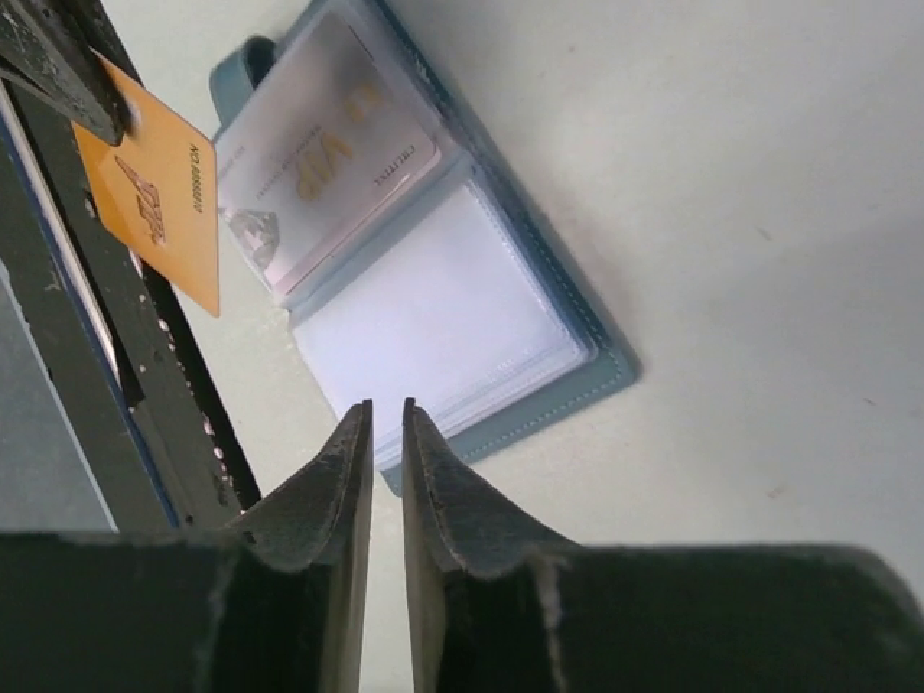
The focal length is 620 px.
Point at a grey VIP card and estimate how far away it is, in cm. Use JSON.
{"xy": [325, 147], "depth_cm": 20.4}
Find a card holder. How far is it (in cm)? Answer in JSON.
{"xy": [443, 316], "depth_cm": 19.9}
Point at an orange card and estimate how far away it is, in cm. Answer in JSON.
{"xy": [150, 173], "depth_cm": 16.3}
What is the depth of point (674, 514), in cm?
18.8
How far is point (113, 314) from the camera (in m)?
0.319
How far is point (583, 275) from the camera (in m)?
0.184
